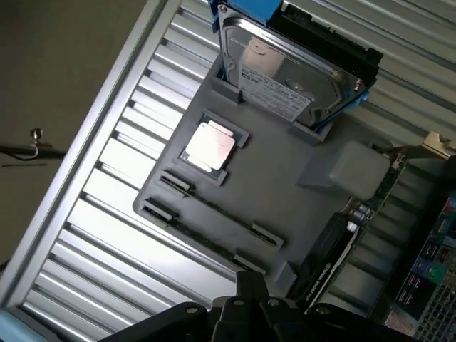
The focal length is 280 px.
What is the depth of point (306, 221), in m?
0.302
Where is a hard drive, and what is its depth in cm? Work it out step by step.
Position in the image: (292, 67)
Edges: (220, 27), (355, 99)
Apparent size = sqrt((355 - 220)**2 + (99 - 27)**2) = 153 px
Physical size ~ 9.8 cm
Depth = focal length * physical size / apparent size = 280 * 9.8 / 153 = 17.9 cm
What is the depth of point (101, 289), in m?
0.319
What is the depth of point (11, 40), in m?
1.240
